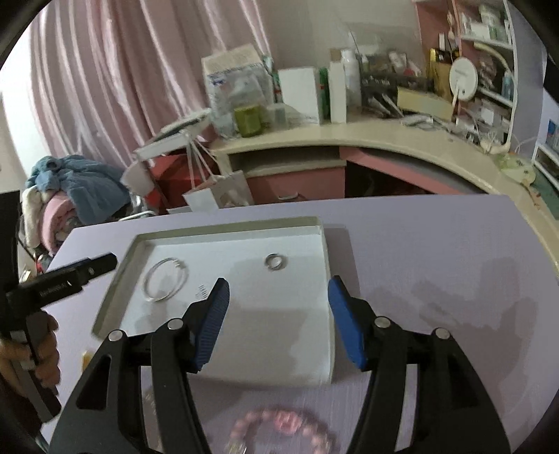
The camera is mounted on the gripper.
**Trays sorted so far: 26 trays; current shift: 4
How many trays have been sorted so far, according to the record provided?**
A total of 26 trays have been sorted so far.

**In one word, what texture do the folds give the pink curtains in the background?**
Pleated

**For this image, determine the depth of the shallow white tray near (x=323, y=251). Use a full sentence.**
From the lens, the shallow white tray near (x=323, y=251) is about 238 mm away.

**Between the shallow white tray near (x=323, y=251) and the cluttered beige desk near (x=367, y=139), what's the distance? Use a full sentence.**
A string stretched from the shallow white tray near (x=323, y=251) to the cluttered beige desk near (x=367, y=139) would measure 412 mm.

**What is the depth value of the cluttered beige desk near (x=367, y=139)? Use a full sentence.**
In camera coordinates, the cluttered beige desk near (x=367, y=139) has a depth of 503 mm.

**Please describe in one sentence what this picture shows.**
The picture shows black gripper fingers above a pale purple table holding a shallow white tray with a few small items in it, with a cluttered curved desk and pink curtains in the background.

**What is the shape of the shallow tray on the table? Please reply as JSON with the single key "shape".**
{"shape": "rectangular"}

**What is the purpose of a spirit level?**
A spirit level is used to check whether a surface is perfectly horizontal or vertical.

